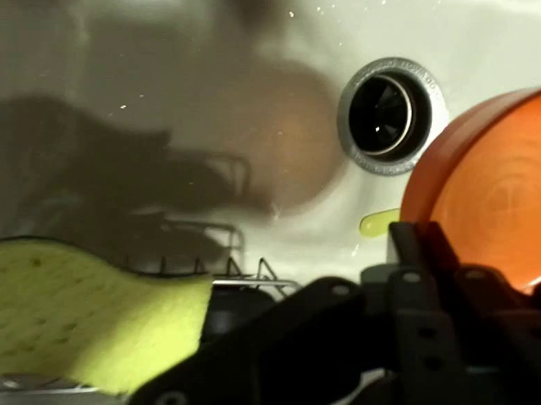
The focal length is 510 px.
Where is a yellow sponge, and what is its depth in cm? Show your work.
Position in the image: (84, 322)
Edge pixels: (80, 381), (93, 255)
Apparent size = sqrt((93 - 80)**2 + (381 - 255)**2) = 127 px
Actual size ~ 7.0 cm
Distance from the camera = focal length * actual size / apparent size = 510 * 7.0 / 127 = 28.1 cm
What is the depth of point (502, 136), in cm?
20.3
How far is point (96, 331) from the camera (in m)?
0.266
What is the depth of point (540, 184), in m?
0.215
